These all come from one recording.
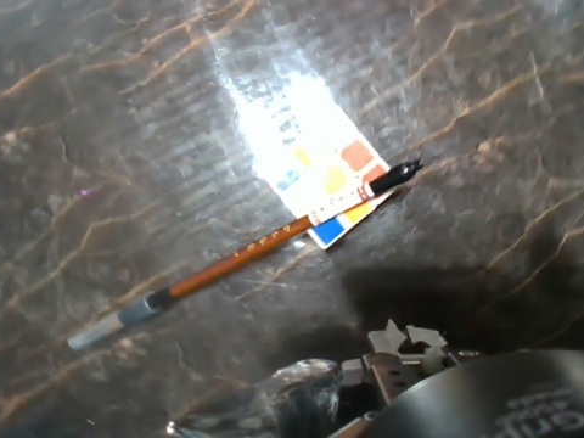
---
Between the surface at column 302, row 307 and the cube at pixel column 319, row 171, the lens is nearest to the cube at pixel column 319, row 171.
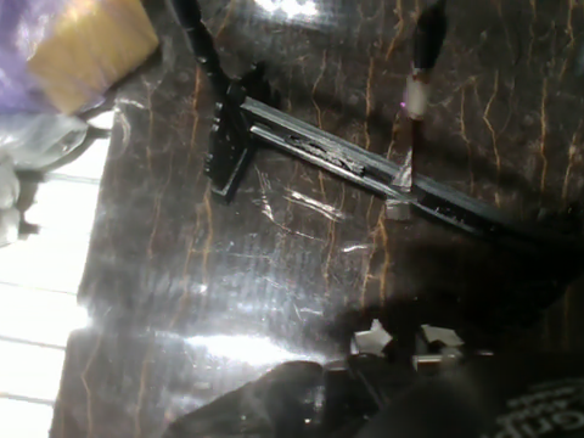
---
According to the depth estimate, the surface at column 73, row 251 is 461 millimetres from the camera.
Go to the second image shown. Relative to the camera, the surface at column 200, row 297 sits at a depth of 450 millimetres.
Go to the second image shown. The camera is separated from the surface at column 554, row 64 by 467 millimetres.
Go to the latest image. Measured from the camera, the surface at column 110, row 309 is 451 millimetres away.
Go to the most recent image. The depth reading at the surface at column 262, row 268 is 452 millimetres.
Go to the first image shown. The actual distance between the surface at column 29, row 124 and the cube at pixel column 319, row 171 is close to 193 millimetres.
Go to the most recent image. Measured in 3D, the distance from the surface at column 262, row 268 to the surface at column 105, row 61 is 202 millimetres.
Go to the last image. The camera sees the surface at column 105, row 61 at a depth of 433 millimetres.
